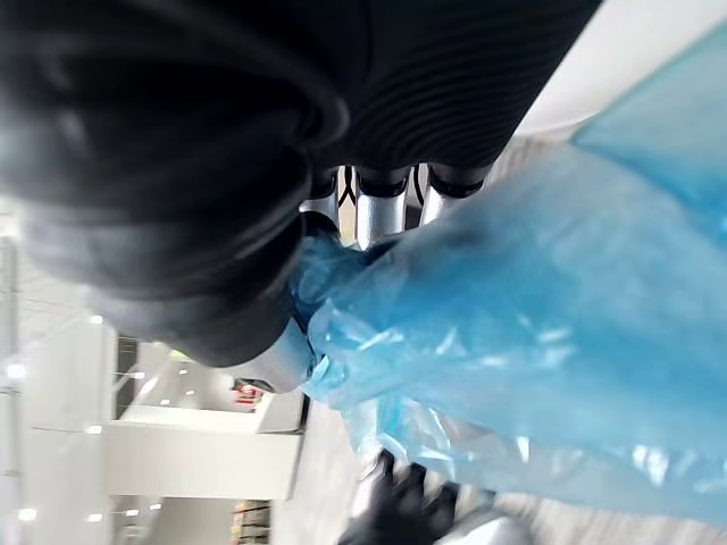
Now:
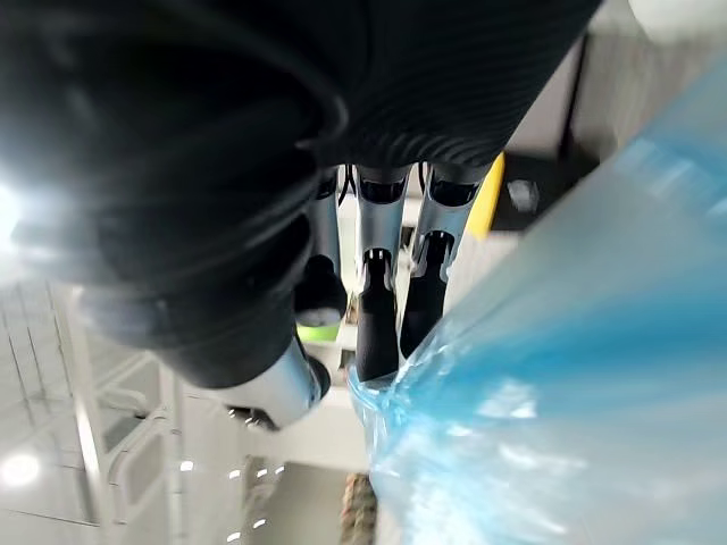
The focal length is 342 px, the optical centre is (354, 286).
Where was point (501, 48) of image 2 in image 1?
on the gripper
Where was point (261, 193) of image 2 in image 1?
on the gripper
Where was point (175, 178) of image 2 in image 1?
on the gripper
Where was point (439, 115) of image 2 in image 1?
on the gripper
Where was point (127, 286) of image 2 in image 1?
on the gripper
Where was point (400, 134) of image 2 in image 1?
on the gripper
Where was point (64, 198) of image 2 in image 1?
moved
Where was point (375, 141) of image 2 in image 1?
on the gripper
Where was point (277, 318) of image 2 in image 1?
on the gripper
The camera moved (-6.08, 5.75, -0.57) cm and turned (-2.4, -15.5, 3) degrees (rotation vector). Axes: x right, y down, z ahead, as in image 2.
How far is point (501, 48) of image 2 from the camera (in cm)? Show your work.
Same point in image 1: it moves with the camera, so can't triangulate
Depth ≈ 5.1 cm
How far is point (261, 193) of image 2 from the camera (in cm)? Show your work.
Same point in image 1: it moves with the camera, so can't triangulate
Depth ≈ 5.1 cm
